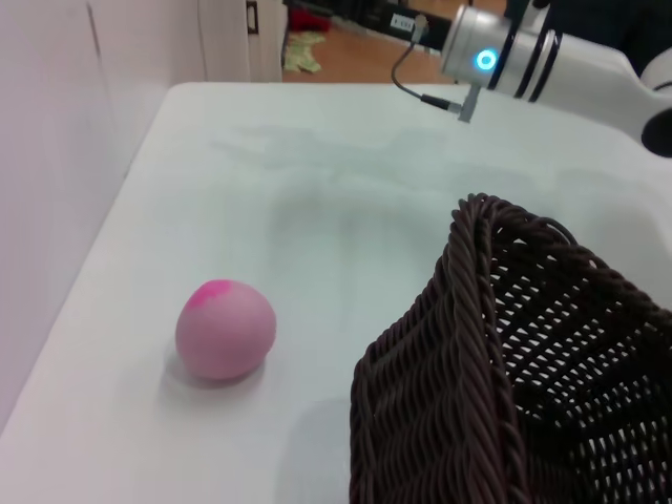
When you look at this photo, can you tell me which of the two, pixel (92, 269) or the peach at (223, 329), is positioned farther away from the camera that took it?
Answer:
pixel (92, 269)
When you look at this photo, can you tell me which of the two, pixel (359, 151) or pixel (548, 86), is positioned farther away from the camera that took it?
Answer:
pixel (359, 151)
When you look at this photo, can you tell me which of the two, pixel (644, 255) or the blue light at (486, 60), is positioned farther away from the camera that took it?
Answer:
pixel (644, 255)
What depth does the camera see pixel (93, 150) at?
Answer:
529 mm
